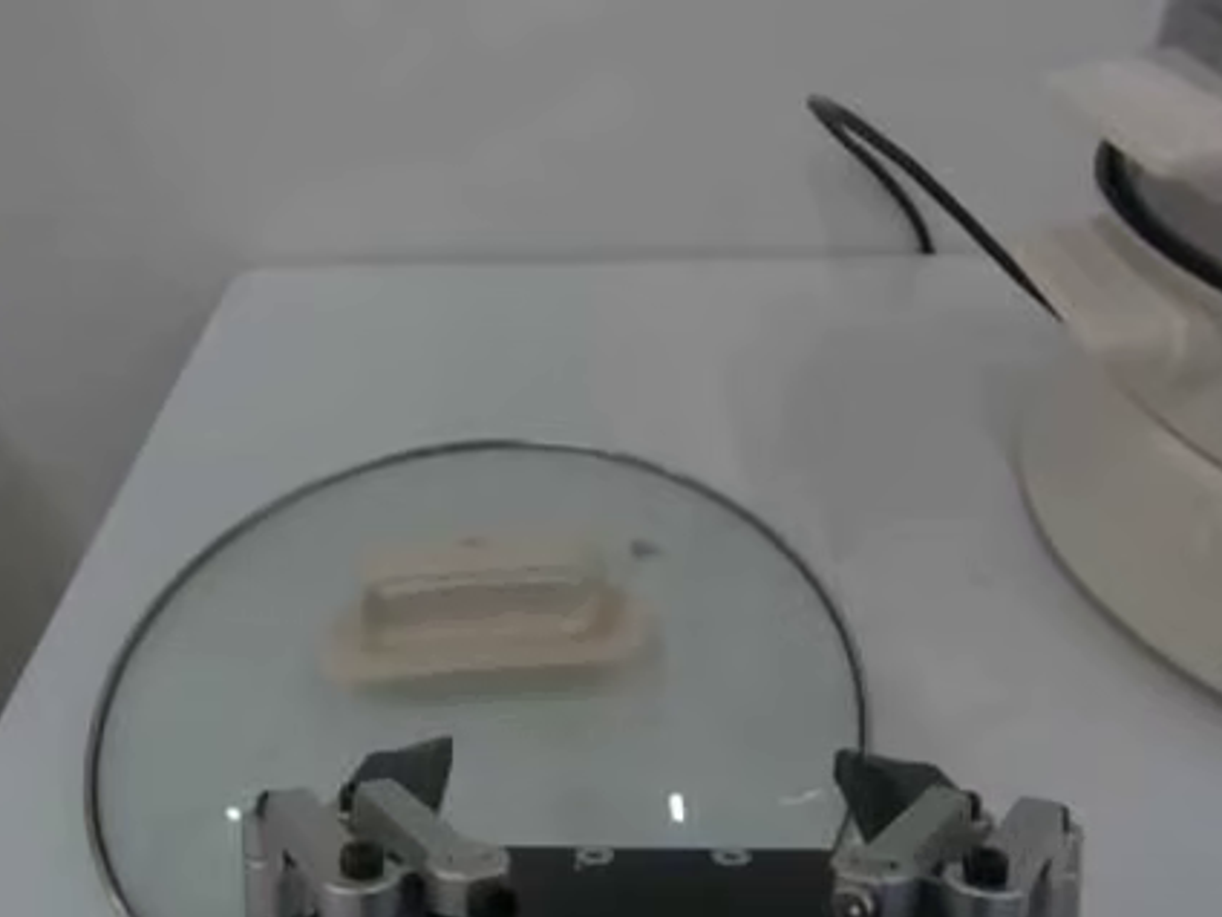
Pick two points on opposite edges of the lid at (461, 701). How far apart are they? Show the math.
Physical span ≈ 26.9 cm
Endpoints: (91, 827), (814, 581)
Span in pixels = √((814 − 91)² + (827 − 581)²) = 764 px
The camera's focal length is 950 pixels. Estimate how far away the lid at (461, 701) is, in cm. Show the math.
Distance = focal length × physical span / span in pixels = 950 × 26.9 / 764 = 33.4 cm
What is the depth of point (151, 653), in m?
0.345
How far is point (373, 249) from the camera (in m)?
0.574
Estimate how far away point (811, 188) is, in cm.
58.0
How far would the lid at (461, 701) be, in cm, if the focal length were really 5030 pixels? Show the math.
Distance = focal length × physical span / span in pixels = 5030 × 26.9 / 764 = 177.1 cm
